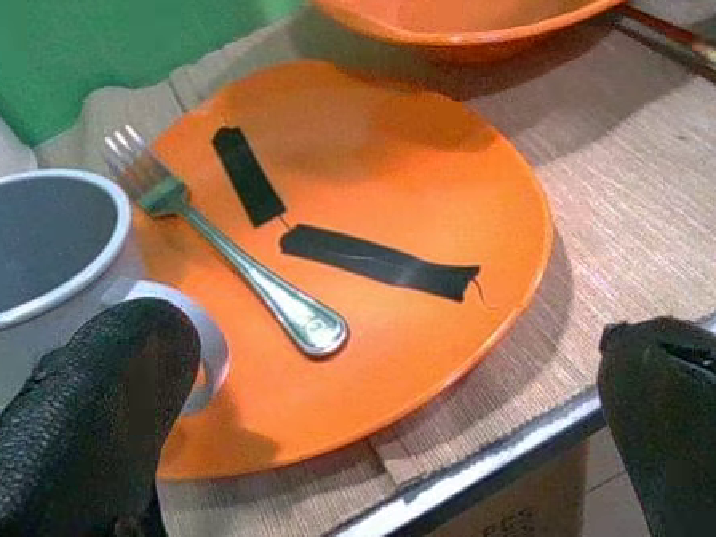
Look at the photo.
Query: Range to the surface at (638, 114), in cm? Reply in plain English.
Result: 29.7 cm or so.
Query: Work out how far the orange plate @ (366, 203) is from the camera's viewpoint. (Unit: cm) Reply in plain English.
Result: It's 29.2 cm away.
